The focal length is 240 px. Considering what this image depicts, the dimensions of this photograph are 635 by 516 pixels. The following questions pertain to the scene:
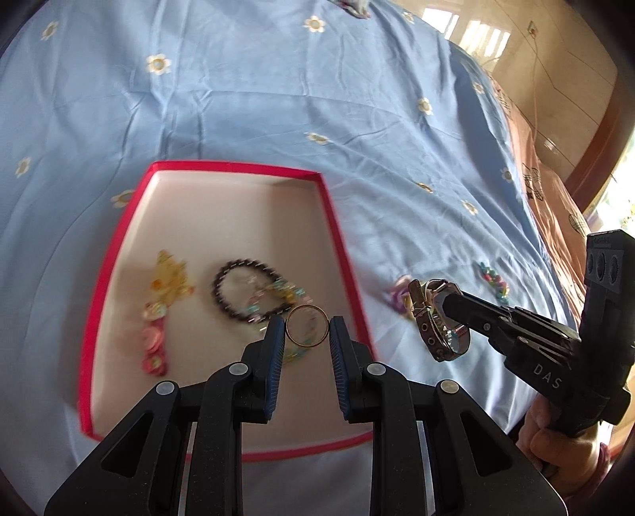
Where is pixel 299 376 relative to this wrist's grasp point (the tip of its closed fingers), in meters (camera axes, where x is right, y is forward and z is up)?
(-0.005, 0.040, -0.052)

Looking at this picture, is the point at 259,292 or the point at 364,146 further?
the point at 364,146

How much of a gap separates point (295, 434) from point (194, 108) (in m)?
0.47

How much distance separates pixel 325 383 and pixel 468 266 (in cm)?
27.3

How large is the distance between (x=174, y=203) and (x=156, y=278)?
4.46 inches

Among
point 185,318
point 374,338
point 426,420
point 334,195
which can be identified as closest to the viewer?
point 426,420

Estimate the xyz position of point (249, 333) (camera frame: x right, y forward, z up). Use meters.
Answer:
(-0.044, 0.182, -0.056)

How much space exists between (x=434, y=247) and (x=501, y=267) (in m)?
0.17

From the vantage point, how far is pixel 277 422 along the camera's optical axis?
0.14 metres

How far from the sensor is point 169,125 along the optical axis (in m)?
0.32

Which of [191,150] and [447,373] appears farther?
[191,150]

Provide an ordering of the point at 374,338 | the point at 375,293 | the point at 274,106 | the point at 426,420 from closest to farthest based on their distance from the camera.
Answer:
the point at 426,420 → the point at 374,338 → the point at 375,293 → the point at 274,106

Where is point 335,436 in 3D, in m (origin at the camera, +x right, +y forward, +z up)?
(0.022, 0.146, -0.129)

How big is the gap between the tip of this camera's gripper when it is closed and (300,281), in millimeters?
94

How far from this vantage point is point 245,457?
0.363 feet

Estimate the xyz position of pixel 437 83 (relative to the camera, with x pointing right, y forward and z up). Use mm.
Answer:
(361, 469, 491)

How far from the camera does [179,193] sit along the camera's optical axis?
0.25 metres

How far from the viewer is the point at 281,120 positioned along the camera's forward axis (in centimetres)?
38.5

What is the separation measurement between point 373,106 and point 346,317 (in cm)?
46.3

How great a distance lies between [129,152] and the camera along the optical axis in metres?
0.28

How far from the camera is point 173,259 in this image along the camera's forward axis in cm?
17.7

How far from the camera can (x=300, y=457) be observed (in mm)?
132

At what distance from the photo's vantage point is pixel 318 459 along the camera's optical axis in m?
0.13

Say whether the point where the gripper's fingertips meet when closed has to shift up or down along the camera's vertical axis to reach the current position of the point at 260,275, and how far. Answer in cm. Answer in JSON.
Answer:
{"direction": "up", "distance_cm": 2.3}

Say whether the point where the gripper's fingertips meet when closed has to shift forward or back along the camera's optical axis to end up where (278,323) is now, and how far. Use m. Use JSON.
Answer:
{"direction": "back", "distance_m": 0.019}

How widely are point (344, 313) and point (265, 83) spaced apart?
1.398 ft
